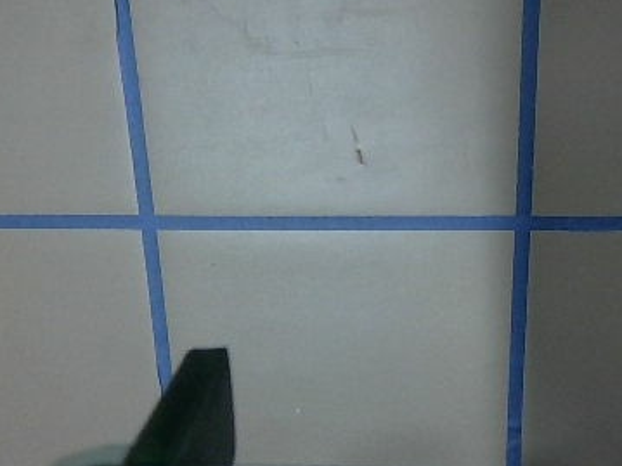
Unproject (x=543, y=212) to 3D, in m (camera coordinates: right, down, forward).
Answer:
(0.144, -0.012, 0.493)

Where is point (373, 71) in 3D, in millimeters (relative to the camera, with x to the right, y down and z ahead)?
(37, -96, 476)

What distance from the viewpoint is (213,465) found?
0.452ft

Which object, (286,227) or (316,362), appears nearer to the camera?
(286,227)

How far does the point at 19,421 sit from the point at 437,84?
383 mm

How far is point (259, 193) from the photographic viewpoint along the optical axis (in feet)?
1.70

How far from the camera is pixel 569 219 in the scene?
0.49m

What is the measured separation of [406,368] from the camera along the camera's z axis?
21.74 inches

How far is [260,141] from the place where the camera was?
504mm

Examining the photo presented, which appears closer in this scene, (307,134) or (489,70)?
(489,70)

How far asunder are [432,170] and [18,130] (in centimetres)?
25.8

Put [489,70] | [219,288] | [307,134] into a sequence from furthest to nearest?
[219,288] → [307,134] → [489,70]

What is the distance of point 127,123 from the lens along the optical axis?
51.3cm

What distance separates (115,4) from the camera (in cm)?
48.4

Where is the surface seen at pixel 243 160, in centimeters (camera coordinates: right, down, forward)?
(-4.1, -4.5, 51.1)

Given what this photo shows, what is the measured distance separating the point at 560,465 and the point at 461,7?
32.5 centimetres

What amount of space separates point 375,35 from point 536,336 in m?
0.22

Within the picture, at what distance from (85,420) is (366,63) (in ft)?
1.07

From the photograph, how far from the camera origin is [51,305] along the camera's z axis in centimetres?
57.4

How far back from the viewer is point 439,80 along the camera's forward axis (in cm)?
47.1

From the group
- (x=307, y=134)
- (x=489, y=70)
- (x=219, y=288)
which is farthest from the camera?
(x=219, y=288)

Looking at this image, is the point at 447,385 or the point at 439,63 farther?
the point at 447,385

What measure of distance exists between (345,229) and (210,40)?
0.14 metres
